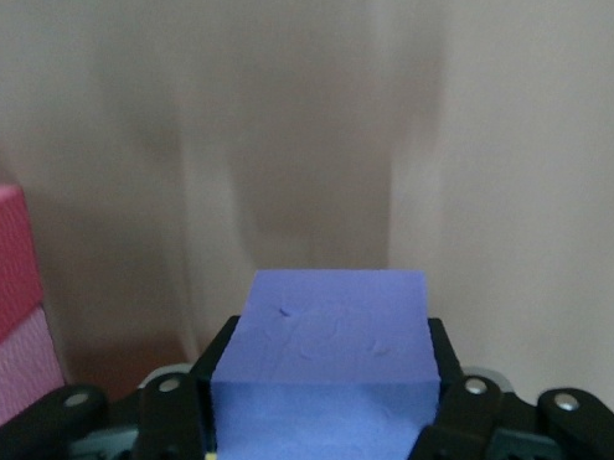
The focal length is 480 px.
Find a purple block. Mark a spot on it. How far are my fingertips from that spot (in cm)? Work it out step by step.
Where the fingertips would meet: at (334, 358), depth ~ 16.4 cm
Purple block: at (326, 375), depth ~ 11.6 cm
Forward = object depth - fingertip depth = 11.6 - 16.4 = -4.8 cm
Right of the fingertips ~ 0.1 cm
Down from the fingertips ~ -1.4 cm
Straight-line distance = sqrt(forward**2 + right**2 + down**2) = sqrt((-4.8)**2 + 0.1**2 + (-1.4)**2) = 5.0 cm
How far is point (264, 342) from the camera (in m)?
0.127
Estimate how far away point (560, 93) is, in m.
0.212
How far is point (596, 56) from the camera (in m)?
0.207
